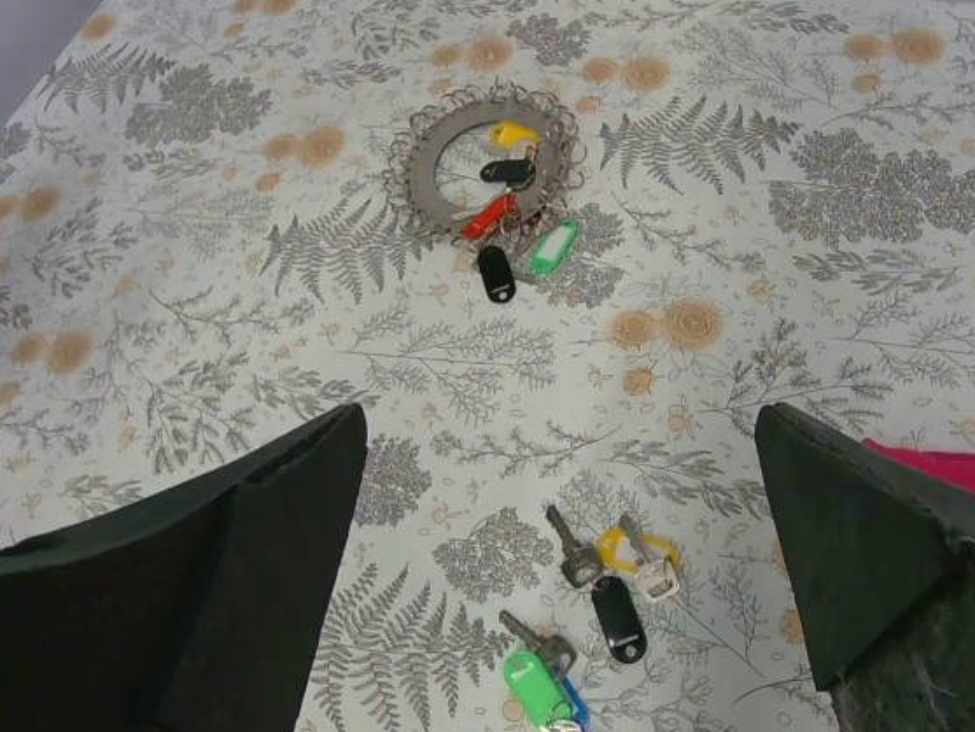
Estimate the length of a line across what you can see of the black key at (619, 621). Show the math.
Physical size ≈ 4.8 cm
Endpoints: (604, 577), (633, 661)
Apparent size = √((633 − 604)² + (661 − 577)²) = 89 px
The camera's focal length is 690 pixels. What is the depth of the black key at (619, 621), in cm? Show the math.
Distance from the camera = focal length × physical size ÷ apparent size = 690 × 4.8 ÷ 89 = 37.2 cm
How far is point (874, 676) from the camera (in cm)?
9.5
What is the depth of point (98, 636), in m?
0.07
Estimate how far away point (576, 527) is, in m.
0.42
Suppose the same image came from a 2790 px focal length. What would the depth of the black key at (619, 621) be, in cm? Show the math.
Distance from the camera = focal length × physical size ÷ apparent size = 2790 × 4.8 ÷ 89 = 150.5 cm
